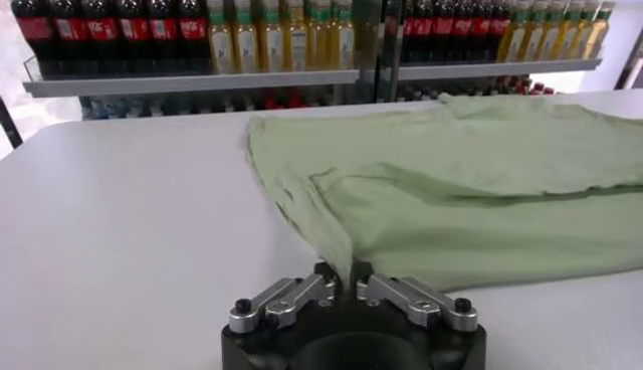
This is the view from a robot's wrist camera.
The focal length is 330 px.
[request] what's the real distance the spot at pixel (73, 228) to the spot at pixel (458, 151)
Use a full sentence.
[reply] The vector from the spot at pixel (73, 228) to the spot at pixel (458, 151) has a length of 399 mm.
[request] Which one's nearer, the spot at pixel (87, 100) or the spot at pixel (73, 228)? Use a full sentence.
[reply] Checking the spot at pixel (87, 100) against the spot at pixel (73, 228), the one with less depth is the spot at pixel (73, 228).
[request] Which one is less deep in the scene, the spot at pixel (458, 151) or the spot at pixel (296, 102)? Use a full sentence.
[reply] Checking the spot at pixel (458, 151) against the spot at pixel (296, 102), the one with less depth is the spot at pixel (458, 151).
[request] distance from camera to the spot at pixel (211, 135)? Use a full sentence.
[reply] Judging by eye, the spot at pixel (211, 135) is 426 mm from the camera.
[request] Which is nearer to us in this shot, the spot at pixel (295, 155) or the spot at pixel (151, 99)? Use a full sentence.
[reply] Measured from the camera, the closer of the spot at pixel (295, 155) and the spot at pixel (151, 99) is the spot at pixel (295, 155).
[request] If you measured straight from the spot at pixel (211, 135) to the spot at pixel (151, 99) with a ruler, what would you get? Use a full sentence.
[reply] Measured in 3D, the distance from the spot at pixel (211, 135) to the spot at pixel (151, 99) is 812 mm.
